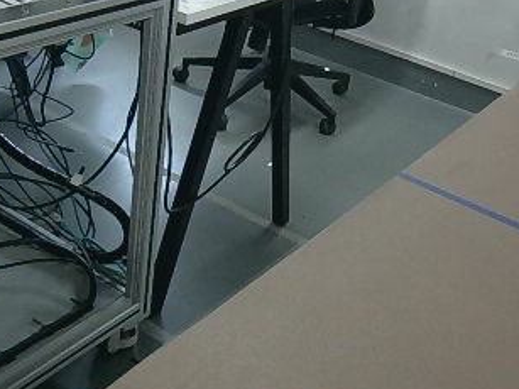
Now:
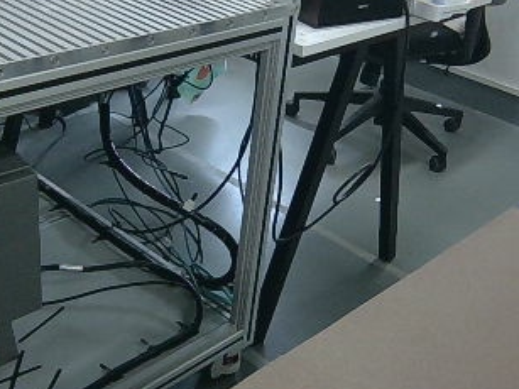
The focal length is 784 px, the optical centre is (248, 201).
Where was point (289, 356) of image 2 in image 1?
[181, 339]
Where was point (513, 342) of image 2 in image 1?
[399, 313]
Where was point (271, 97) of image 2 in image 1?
[156, 66]
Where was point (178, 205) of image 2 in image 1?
[65, 180]
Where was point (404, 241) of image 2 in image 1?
[297, 204]
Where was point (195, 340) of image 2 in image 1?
[89, 317]
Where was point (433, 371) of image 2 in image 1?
[323, 347]
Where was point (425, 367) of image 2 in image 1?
[315, 344]
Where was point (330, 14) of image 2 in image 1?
out of view
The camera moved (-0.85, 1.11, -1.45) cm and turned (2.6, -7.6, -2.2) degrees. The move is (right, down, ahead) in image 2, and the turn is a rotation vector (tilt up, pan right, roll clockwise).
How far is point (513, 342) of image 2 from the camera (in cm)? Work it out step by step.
In image 1: (399, 313)
Lens distortion: small
With the camera's turn undone = (399, 313) rotated by (-2.6, 7.6, 2.2) degrees = (507, 362)
Shift in y = 362 - 342 = 20 px
Pixels from centre = 362 - 201 = 161 px
Depth = (focal length × move down - pixels from centre × move ahead) / shift = (784 × 1.11 - 161 × (-1.45)) / 20 = (870.24 - (-233.45)) / 20 = 1103.69 / 20 = 55.2 cm
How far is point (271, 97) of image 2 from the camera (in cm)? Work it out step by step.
In image 1: (156, 66)
Lens distortion: small
With the camera's turn undone = (156, 66) rotated by (-2.6, 7.6, 2.2) degrees = (265, 102)
Shift in x = 265 - 271 = -6 px, too small to triangulate
Depth by eye ≈ 138.7 cm
